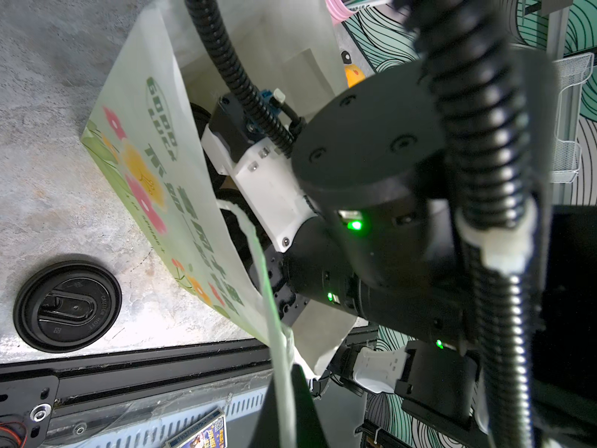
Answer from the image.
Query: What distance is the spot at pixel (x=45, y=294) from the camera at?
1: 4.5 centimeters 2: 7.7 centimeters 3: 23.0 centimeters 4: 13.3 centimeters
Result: 3: 23.0 centimeters
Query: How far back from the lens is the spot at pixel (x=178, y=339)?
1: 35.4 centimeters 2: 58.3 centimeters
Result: 1: 35.4 centimeters
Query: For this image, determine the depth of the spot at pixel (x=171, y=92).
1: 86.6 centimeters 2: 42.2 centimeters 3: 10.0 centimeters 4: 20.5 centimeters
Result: 3: 10.0 centimeters
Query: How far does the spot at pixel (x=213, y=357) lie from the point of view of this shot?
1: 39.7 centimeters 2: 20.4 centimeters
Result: 1: 39.7 centimeters
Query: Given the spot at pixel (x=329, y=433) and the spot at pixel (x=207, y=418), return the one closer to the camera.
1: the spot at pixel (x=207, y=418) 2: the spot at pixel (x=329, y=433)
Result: 1: the spot at pixel (x=207, y=418)
